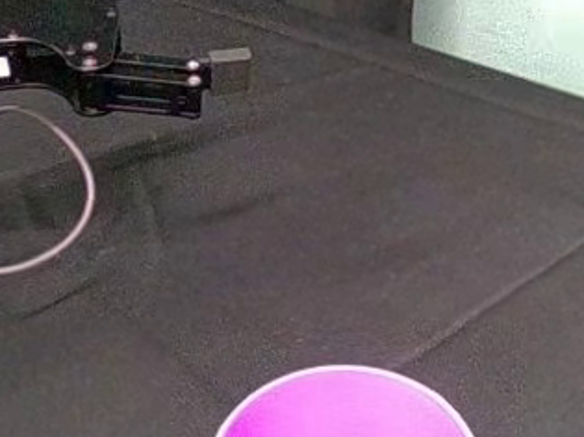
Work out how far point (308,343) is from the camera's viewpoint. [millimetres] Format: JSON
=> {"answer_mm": 315}
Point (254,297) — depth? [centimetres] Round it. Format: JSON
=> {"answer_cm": 34}
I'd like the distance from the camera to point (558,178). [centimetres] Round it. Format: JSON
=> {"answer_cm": 42}
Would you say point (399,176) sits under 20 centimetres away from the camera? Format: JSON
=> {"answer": false}
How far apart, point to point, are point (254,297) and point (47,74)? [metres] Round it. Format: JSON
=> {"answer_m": 0.13}
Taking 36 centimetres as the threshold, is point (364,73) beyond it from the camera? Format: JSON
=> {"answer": true}
